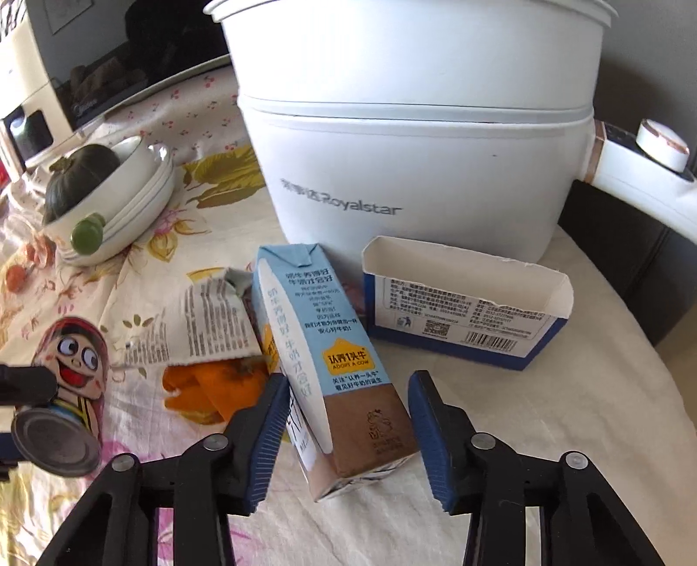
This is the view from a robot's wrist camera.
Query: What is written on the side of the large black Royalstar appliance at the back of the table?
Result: The Royalstar appliance is white rather than black, and its side bears the name "Royalstar" preceded by Chinese characters.
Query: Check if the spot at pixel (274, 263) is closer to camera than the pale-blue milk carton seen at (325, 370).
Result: No.
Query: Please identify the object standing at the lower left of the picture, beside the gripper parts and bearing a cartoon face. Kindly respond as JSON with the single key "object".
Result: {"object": "can with a cartoon face"}
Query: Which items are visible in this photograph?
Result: The photograph shows a white Royalstar appliance with a handle, a drink carton, an open small box, a can with a cartoon face, stacked bowls holding a dark green squash-like item, a crumpled printed wrapper, an orange item, and a floral tablecloth beneath them, with black gripper jaws in the foreground.
